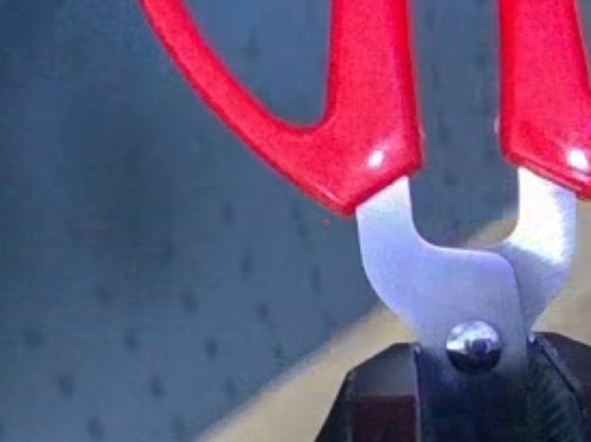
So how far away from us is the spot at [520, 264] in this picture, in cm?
9.6 centimeters
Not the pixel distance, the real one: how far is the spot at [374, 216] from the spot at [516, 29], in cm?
2.7 centimeters
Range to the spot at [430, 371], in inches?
3.7 inches
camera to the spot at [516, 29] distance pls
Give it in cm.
9.5 centimeters
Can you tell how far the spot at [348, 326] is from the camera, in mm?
373 millimeters
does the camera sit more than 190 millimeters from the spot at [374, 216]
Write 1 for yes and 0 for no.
0
